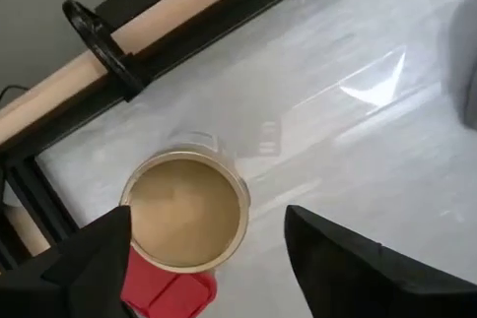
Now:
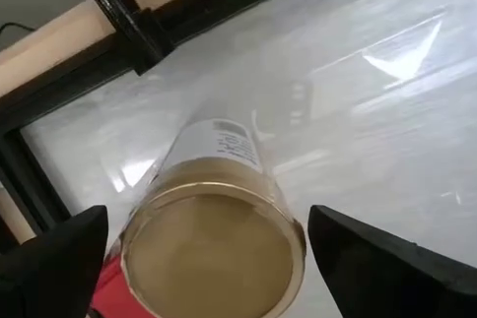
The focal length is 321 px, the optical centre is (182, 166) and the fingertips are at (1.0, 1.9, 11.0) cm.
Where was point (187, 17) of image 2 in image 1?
[160, 56]
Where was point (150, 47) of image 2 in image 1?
[134, 81]
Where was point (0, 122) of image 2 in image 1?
[19, 150]
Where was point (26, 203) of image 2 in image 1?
[41, 218]
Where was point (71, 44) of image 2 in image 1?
[74, 85]
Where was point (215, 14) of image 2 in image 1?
[183, 51]
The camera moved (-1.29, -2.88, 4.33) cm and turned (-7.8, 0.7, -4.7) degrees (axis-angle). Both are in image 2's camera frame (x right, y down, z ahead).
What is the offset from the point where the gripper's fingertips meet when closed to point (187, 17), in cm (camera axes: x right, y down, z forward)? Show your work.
Same point in image 1: (160, 56)
Lens distortion: small
With the camera's turn undone = (160, 56) rotated by (7.8, -0.7, 4.7) degrees = (166, 3)
Shift in x = 166 - 187 = -21 px
Pixels from centre = 166 - 182 = -16 px
Depth = (focal length * move right - pixels from centre * move ahead) / shift = (321 * (-1.29) - (-16) * 4.33) / (-21) = (-414.09 - (-69.28)) / (-21) = -344.81 / (-21) = 16.4 cm
Right of the camera = (x - centre x) * depth / focal length = (187 - 182) * 16.4 / 321 = 0.3 cm
Down from the camera = (y - centre y) * depth / focal length = (17 - 166) * 16.4 / 321 = -7.6 cm
Offset = (right, down, depth) - fingertips = (0.3, -7.6, 16.4) - (1.0, 1.9, 11.0) = (-0.7, -9.5, 5.4) cm
Between the fingers? no
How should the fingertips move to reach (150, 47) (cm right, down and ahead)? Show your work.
Same point in image 1: (134, 81)
Lens distortion: small
With the camera's turn undone = (134, 81) rotated by (7.8, -0.7, 4.7) degrees = (137, 28)
Shift in y = 28 - 47 = -19 px
Pixels from centre = 28 - 166 = -138 px
Depth = (focal length * move down - pixels from centre * move ahead) / shift = (321 * (-2.88) - (-138) * 4.33) / (-19) = (-924.48 - (-597.54)) / (-19) = -326.94 / (-19) = 17.2 cm
Right of the camera = (x - centre x) * depth / focal length = (150 - 182) * 17.2 / 321 = -1.7 cm
Down from the camera = (y - centre y) * depth / focal length = (47 - 166) * 17.2 / 321 = -6.4 cm
Offset = (right, down, depth) - fingertips = (-1.7, -6.4, 17.2) - (1.0, 1.9, 11.0) = (-2.7, -8.3, 6.2) cm
Between the fingers? no
